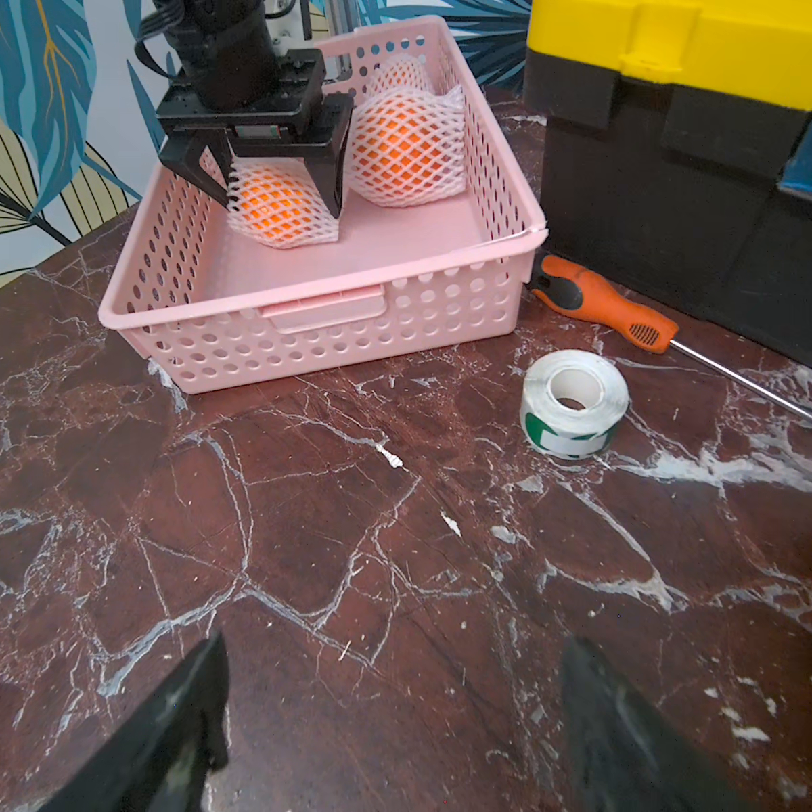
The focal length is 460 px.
Up/down to aim the fingers at the pink perforated basket at 235,311 (camera frame): up
lateral move to align with the tape roll at 570,379: 10 cm right
forward gap from the fingertips along the gripper's axis to the tape roll at 570,379: 18 cm
forward distance from fingertips along the gripper's axis to the pink perforated basket at 235,311: 18 cm
